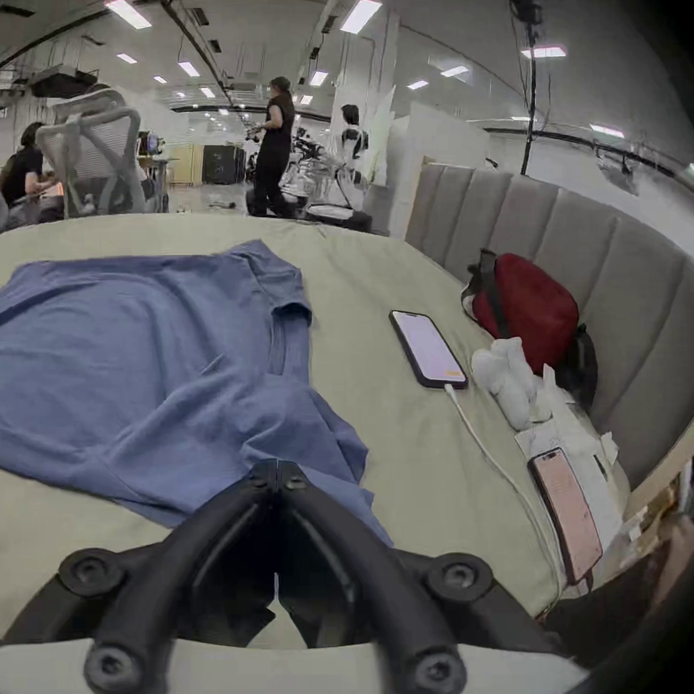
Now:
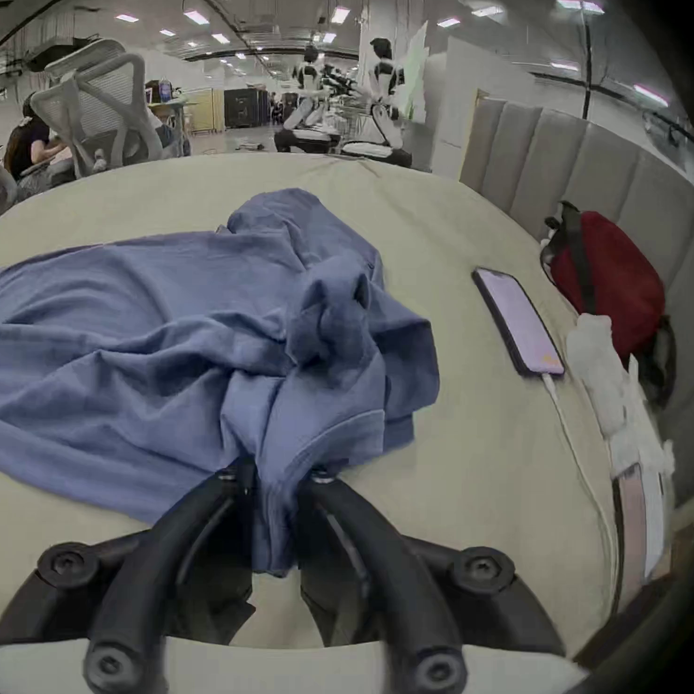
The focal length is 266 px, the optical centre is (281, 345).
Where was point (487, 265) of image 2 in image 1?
[403, 308]
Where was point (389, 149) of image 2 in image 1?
[349, 211]
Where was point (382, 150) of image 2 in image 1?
[343, 213]
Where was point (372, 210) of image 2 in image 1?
[314, 270]
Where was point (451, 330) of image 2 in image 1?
[361, 355]
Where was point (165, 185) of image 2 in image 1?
[147, 239]
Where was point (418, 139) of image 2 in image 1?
[378, 200]
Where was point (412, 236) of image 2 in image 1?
[344, 289]
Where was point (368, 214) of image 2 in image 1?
[310, 273]
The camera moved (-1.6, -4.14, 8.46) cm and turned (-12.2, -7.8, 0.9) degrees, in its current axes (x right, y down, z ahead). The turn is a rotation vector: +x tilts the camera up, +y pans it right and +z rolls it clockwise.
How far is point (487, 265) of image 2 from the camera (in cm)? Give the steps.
Match in image 1: (403, 308)
Lens distortion: too large to triangulate
Depth by eye ≈ 29.4 cm
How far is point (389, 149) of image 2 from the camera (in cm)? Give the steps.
Match in image 1: (349, 211)
Lens distortion: too large to triangulate
Depth by eye ≈ 196.7 cm
